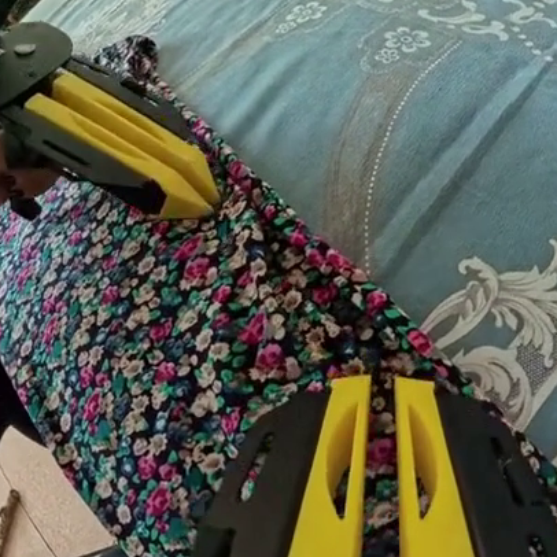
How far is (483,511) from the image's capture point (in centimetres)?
5.9

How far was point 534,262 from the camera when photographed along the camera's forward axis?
0.590 feet

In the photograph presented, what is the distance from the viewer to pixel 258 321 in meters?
0.20

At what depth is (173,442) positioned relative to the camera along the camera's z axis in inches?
7.63

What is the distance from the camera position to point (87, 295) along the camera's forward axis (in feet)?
0.86

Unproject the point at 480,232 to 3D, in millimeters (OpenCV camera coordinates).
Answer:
(108, -31, 197)

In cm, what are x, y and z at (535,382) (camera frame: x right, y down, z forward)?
(12.6, 4.5, 15.6)

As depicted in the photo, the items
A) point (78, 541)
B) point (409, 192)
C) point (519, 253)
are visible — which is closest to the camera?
point (519, 253)

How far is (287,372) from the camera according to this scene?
0.18 meters

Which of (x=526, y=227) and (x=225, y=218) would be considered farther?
(x=225, y=218)

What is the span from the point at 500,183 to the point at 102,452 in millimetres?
284

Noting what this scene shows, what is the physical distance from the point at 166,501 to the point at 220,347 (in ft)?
0.29

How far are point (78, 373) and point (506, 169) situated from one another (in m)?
0.29

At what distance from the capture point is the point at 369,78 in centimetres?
26.9

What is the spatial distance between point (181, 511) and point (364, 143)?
0.790 feet

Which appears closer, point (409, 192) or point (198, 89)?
point (409, 192)

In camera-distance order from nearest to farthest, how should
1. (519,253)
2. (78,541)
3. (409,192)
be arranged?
(519,253), (409,192), (78,541)

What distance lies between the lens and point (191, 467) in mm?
185

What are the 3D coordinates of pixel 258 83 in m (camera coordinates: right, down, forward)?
(-0.022, -0.157, 0.305)

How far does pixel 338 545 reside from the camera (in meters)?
0.06

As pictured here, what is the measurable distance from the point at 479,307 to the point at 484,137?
11.7cm

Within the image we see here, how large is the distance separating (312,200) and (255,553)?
0.21 m

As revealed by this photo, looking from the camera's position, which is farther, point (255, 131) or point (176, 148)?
point (255, 131)
